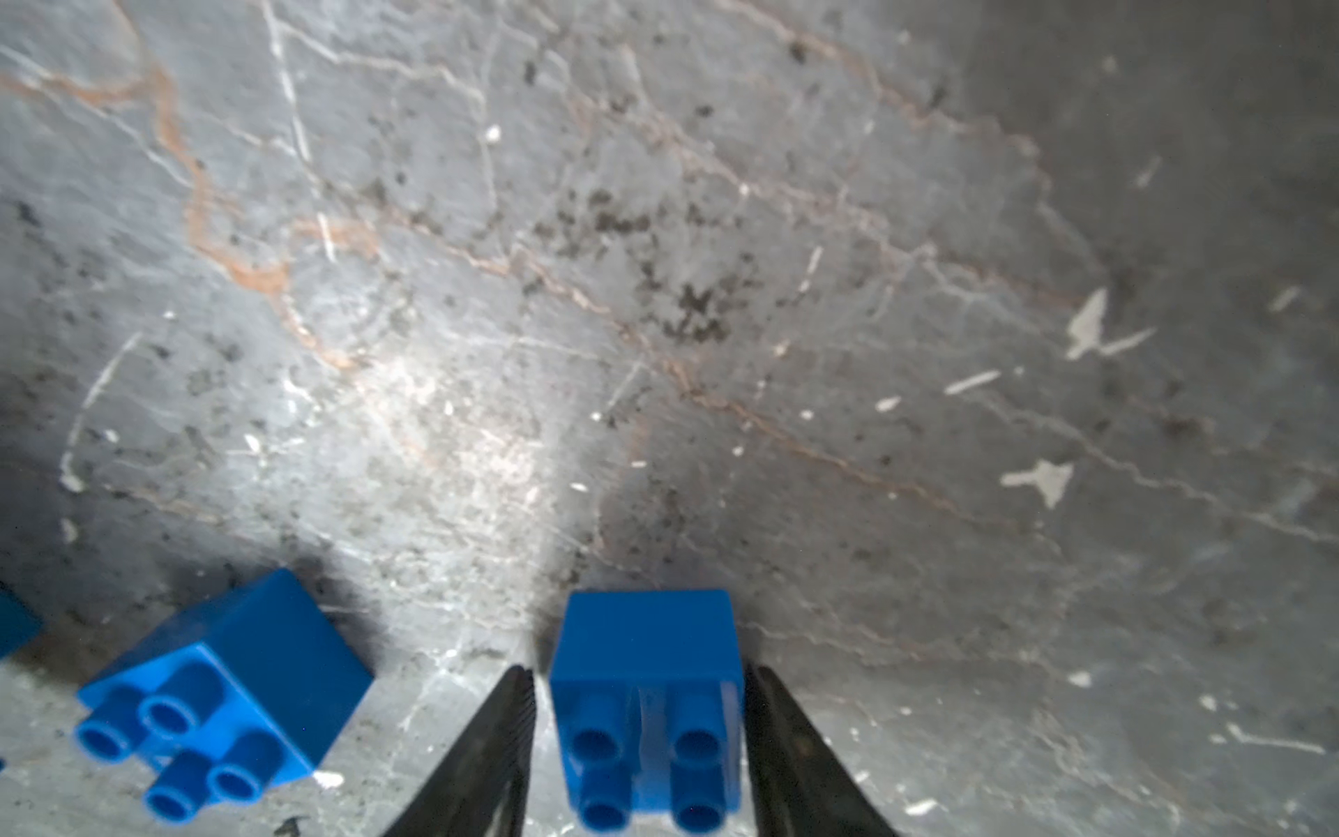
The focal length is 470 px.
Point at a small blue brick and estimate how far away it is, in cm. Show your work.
Position in the image: (648, 669)
Endpoints: (555, 714), (741, 711)
Size in pixels = sqrt((741 - 555)^2 + (714 - 711)^2) = 186 px
Actual size: about 3.1 cm
Depth = focal length * actual size / size in pixels = 470 * 3.1 / 186 = 7.8 cm
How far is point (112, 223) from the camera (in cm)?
7.3
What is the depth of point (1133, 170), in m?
0.064
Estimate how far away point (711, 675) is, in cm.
7.6
